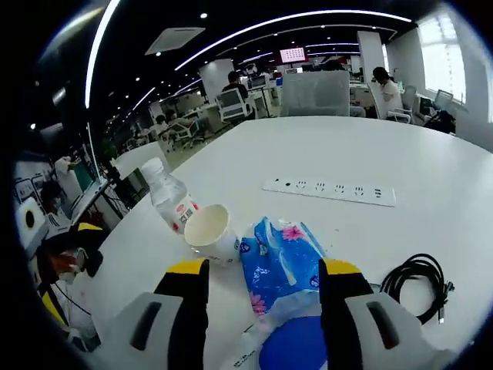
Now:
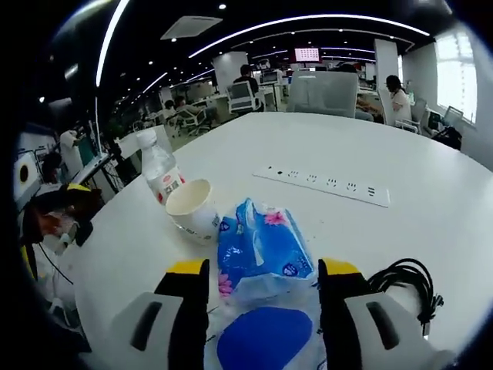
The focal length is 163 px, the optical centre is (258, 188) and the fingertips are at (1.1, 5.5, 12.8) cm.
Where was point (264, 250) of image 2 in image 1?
[290, 266]
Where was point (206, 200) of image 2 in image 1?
[226, 227]
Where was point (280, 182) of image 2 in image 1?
[290, 194]
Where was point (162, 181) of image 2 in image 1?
[175, 211]
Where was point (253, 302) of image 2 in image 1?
[287, 317]
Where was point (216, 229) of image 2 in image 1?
[237, 251]
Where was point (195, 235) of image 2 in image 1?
[217, 260]
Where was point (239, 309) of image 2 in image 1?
[275, 324]
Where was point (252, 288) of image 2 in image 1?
[286, 304]
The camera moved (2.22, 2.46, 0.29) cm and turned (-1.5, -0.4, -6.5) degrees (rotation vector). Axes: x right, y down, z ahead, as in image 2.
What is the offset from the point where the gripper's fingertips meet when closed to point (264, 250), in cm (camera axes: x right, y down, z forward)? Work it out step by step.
In image 1: (290, 266)
Lens distortion: too large to triangulate
Estimated depth ~ 16.9 cm
Right of the camera ~ 0.6 cm
Down from the camera ~ 6.7 cm
Offset = (right, down, depth) - fingertips = (0.6, 6.7, 16.9) - (1.1, 5.5, 12.8) = (-0.5, 1.2, 4.1) cm
Between the fingers? no
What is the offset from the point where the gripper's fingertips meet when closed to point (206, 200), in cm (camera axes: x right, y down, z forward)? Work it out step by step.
In image 1: (226, 227)
Lens distortion: small
Corrected for the turn = (226, 227) rotated by (1.5, 0.4, 6.5) degrees = (223, 219)
Shift in y = 219 - 200 = 19 px
Pixels from centre = 219 - 188 = 31 px
Depth = (focal length * move down - pixels from centre * move ahead) / shift = (163 * 2.46 - 31 * 0.29) / 19 = (400.98 - 8.99) / 19 = 391.99 / 19 = 20.6 cm
Right of the camera ~ -6.8 cm
Down from the camera ~ 1.5 cm
Offset = (right, down, depth) - fingertips = (-6.8, 1.5, 20.6) - (1.1, 5.5, 12.8) = (-7.9, -4.0, 7.8) cm
Between the fingers? no
